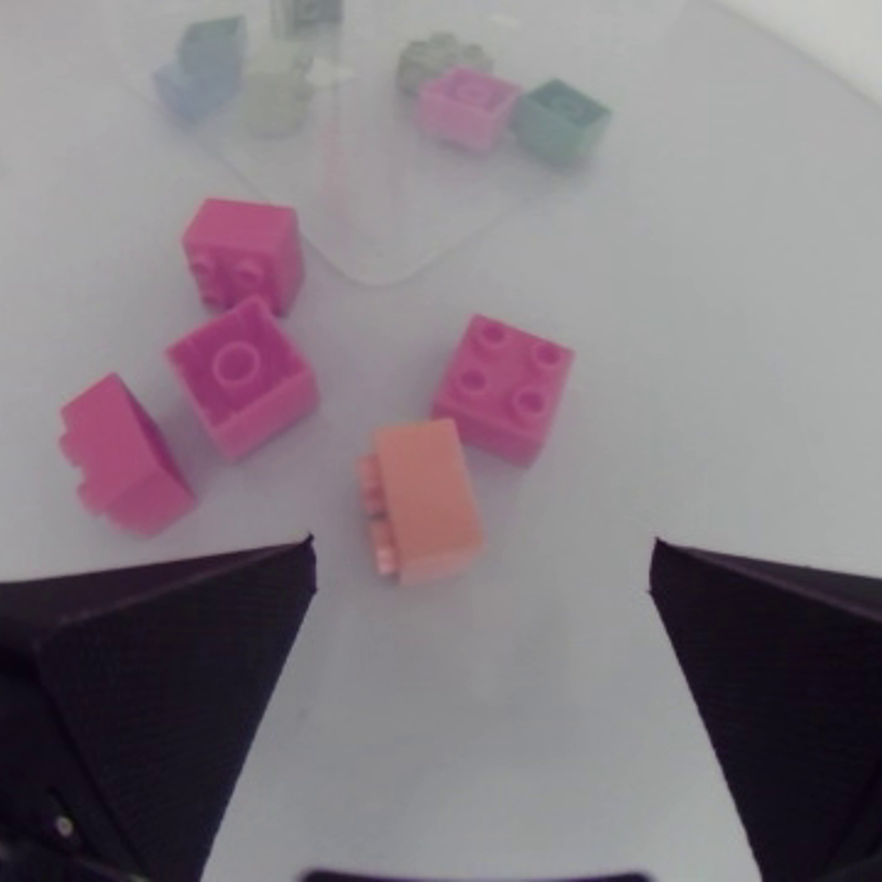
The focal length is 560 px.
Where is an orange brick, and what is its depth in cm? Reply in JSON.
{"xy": [422, 498], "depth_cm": 11.9}
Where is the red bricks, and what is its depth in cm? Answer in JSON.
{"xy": [241, 376], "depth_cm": 14.1}
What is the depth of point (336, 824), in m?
0.108
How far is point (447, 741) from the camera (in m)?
0.123
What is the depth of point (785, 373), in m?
0.194
